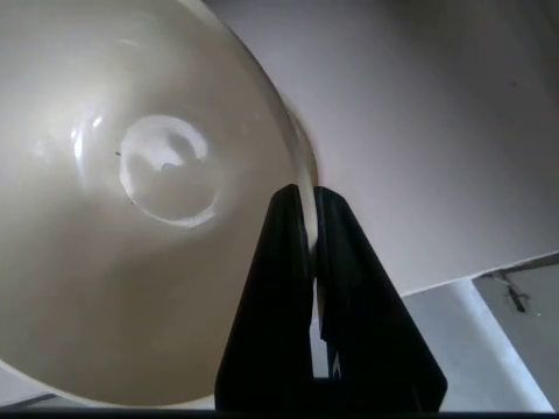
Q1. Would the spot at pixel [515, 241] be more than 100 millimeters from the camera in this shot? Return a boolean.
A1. true

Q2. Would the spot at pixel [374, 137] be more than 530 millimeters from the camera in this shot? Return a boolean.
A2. false

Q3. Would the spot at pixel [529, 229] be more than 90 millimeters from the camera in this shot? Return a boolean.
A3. true

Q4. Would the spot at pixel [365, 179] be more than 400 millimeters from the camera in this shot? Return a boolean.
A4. false

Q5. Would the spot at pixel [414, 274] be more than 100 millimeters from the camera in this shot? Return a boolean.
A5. true

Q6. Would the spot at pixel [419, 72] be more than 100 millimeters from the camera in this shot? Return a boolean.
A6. true

